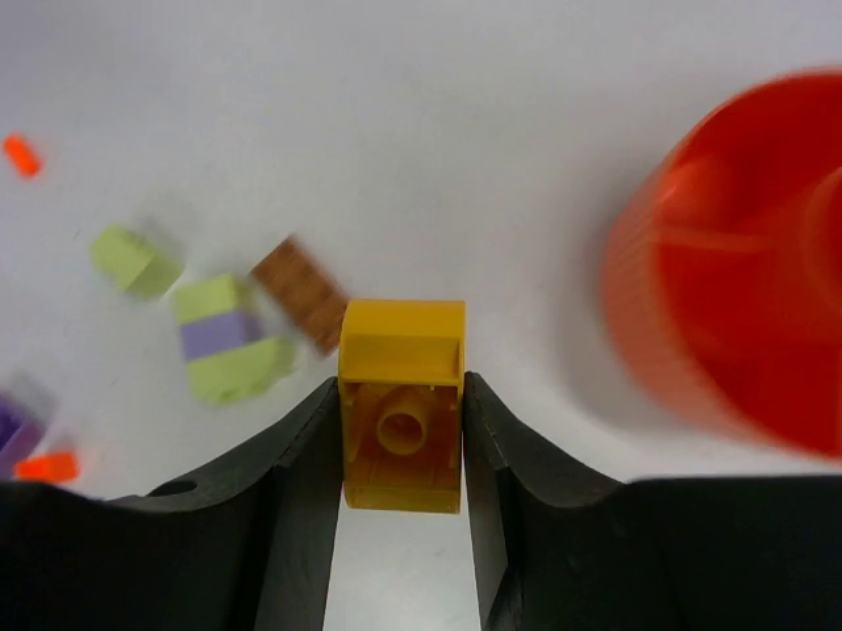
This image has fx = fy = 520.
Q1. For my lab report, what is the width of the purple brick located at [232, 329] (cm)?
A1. Close to 1.8 cm.

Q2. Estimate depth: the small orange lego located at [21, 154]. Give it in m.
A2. Approximately 0.306 m.

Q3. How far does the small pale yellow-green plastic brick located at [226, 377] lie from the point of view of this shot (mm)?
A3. That's 253 mm.

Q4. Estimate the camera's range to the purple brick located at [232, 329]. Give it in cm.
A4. 25.6 cm or so.

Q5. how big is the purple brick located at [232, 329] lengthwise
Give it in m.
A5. Maybe 0.039 m.

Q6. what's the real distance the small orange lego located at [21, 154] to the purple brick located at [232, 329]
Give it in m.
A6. I'd say 0.185 m.

